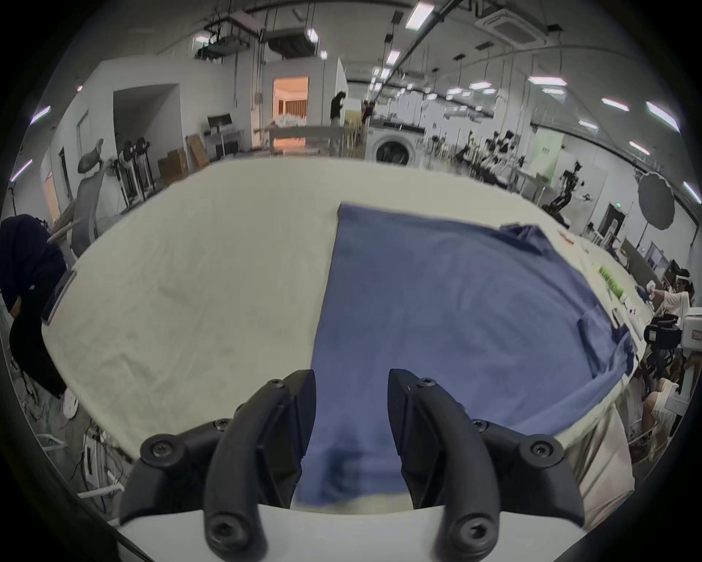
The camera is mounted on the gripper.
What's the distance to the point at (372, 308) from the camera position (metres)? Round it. 0.24 metres
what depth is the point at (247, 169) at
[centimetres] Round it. 71 centimetres
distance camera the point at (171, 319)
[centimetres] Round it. 19 centimetres
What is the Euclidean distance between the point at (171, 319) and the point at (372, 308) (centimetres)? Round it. 25 centimetres
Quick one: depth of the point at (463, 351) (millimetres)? 207 millimetres
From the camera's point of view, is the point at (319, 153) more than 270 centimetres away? Yes
